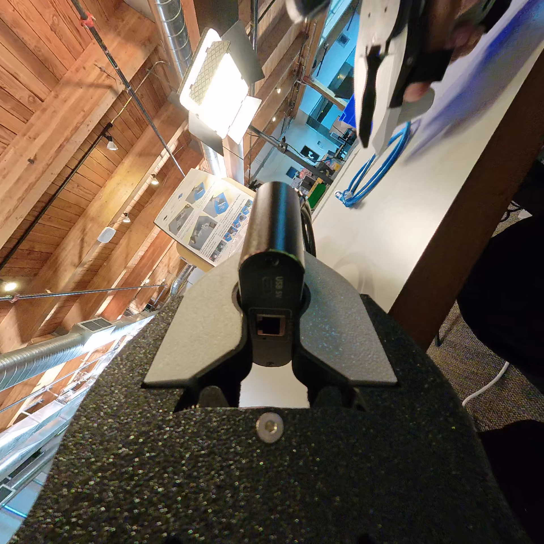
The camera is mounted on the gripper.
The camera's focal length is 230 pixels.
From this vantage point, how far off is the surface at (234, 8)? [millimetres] 2092 millimetres
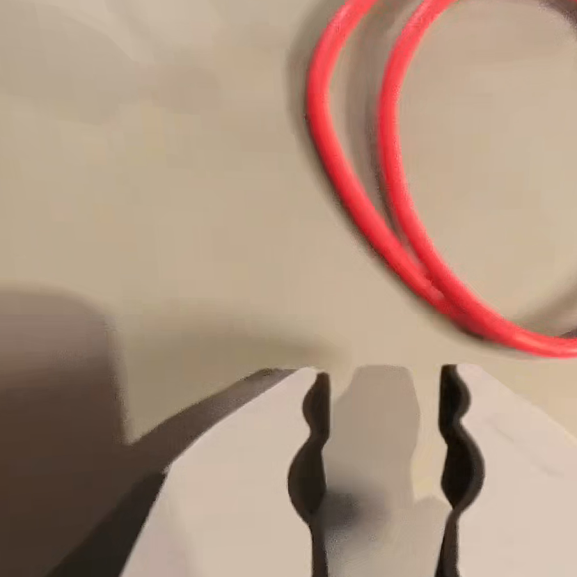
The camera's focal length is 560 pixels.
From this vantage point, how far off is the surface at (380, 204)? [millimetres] 179 millimetres
